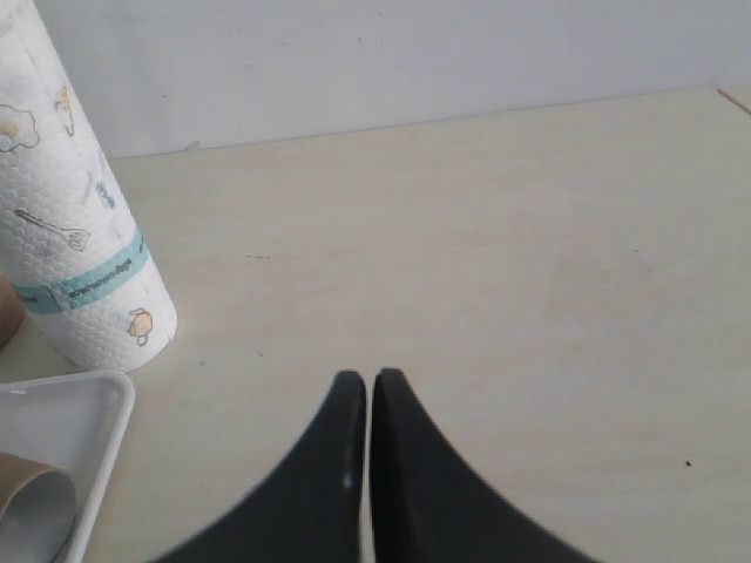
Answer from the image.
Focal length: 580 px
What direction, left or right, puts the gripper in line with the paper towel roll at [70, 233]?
Left
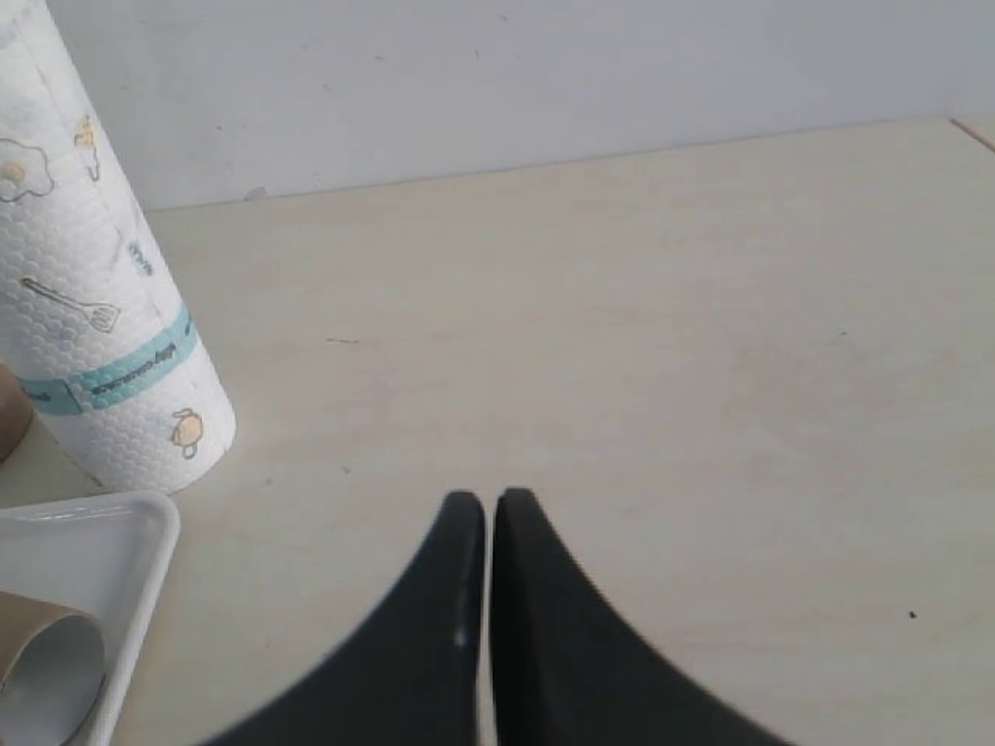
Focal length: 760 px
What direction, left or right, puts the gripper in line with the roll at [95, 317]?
Left
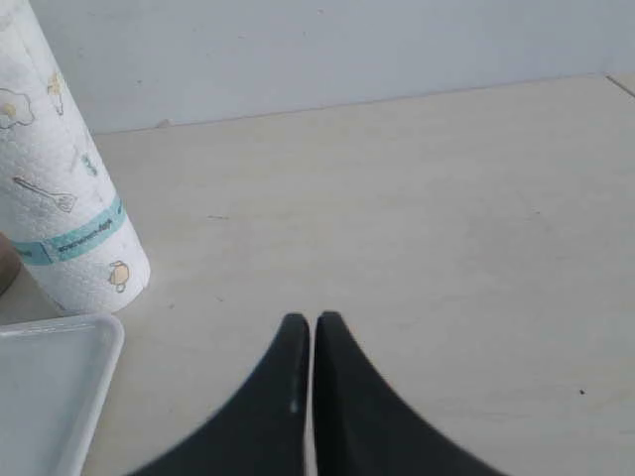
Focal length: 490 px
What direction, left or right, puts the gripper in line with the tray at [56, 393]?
Left
